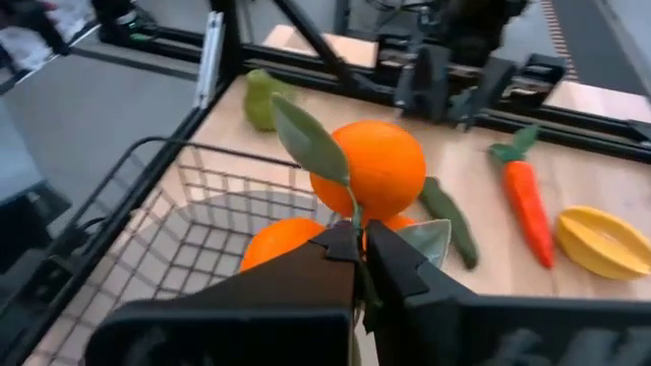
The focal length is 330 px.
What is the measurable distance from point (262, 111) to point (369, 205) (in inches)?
16.25

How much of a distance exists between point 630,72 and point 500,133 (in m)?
1.931

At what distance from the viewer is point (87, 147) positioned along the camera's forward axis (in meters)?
1.506

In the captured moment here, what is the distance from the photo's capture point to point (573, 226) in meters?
0.389

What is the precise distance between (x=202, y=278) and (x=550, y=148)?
551mm

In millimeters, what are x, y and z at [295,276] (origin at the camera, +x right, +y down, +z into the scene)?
(-5, 17, 60)

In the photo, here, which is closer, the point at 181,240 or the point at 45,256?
the point at 45,256

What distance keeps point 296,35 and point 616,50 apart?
7.294ft

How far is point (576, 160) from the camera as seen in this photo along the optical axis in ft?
1.686

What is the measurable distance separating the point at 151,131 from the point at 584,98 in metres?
1.650

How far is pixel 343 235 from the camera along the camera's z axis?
0.089 m

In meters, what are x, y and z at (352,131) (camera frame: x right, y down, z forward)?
(0.010, -0.019, 0.119)

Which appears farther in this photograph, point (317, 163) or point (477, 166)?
point (477, 166)

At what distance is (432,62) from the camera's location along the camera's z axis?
12.69 inches

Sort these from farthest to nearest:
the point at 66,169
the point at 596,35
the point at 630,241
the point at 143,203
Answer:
the point at 596,35 > the point at 66,169 > the point at 143,203 > the point at 630,241

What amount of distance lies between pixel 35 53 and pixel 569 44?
120.67 inches

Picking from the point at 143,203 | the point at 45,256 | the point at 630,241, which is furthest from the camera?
the point at 143,203

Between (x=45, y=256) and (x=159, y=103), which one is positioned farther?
(x=159, y=103)

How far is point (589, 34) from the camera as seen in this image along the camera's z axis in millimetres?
2041

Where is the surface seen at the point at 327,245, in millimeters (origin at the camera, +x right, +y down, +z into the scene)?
(1, 15, 80)

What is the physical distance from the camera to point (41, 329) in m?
0.330

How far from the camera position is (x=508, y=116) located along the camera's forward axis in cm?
54.6

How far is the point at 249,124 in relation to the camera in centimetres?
53.8
